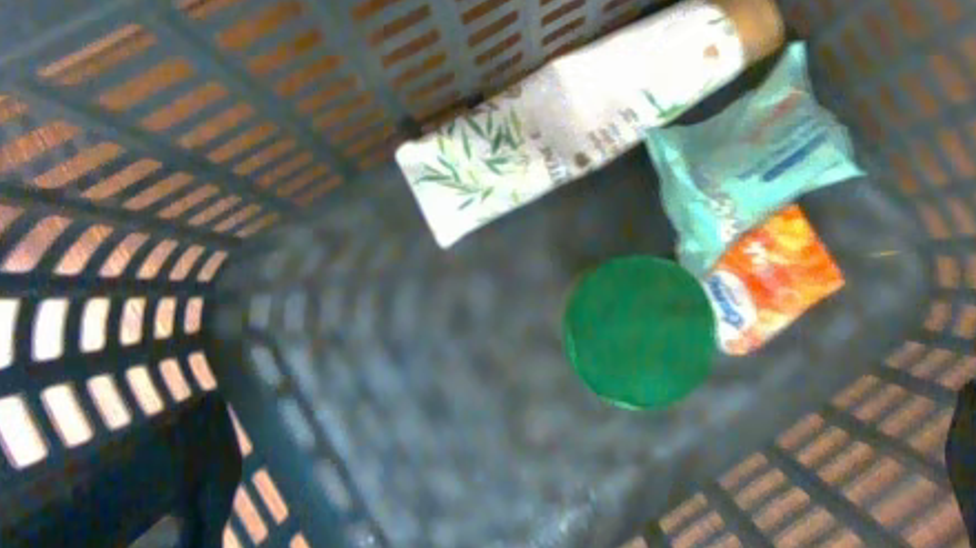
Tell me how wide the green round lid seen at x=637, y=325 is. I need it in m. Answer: about 0.065 m
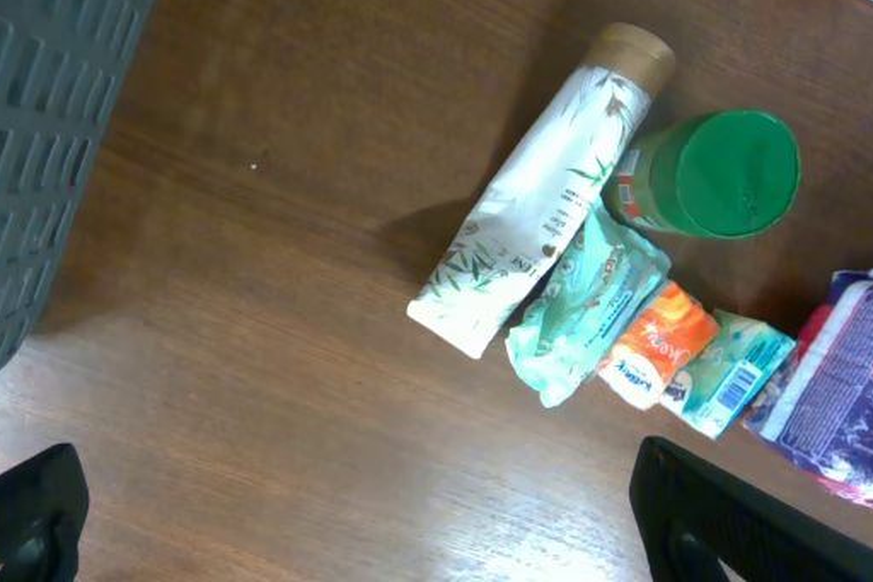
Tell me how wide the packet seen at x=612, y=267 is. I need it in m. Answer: about 0.055 m
